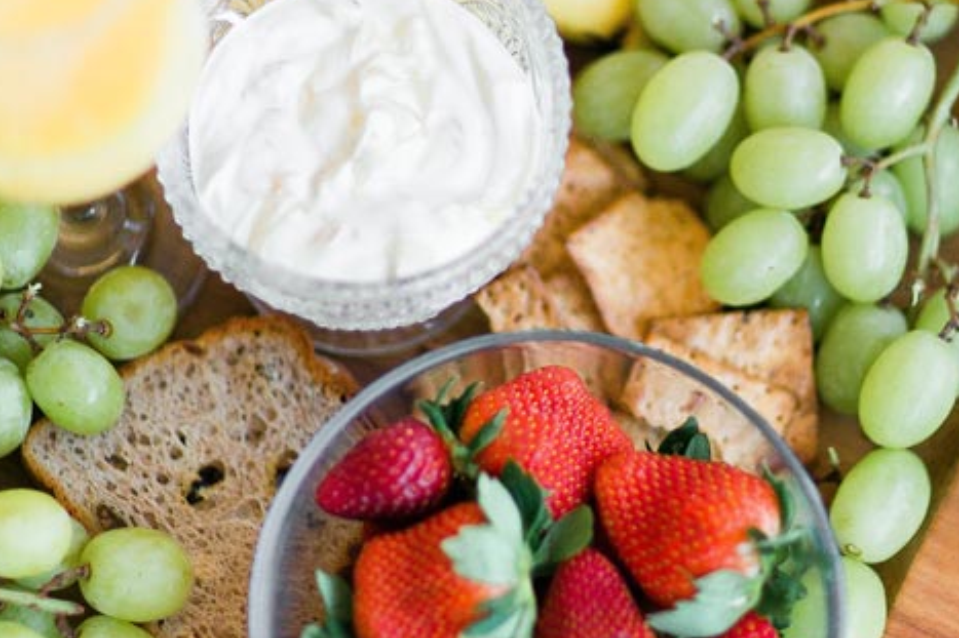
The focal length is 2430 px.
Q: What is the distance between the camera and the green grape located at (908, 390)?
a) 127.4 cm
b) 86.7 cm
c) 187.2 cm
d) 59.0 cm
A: d) 59.0 cm
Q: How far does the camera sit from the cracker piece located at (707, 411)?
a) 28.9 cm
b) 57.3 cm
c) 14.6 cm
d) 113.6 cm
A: b) 57.3 cm
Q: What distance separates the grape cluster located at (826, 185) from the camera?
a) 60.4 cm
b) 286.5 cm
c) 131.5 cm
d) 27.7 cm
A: a) 60.4 cm
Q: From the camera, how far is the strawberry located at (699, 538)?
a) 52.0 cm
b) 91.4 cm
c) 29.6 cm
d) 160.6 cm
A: a) 52.0 cm
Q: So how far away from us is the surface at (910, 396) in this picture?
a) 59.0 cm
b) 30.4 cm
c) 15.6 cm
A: a) 59.0 cm
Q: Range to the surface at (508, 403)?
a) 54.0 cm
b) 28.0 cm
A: a) 54.0 cm
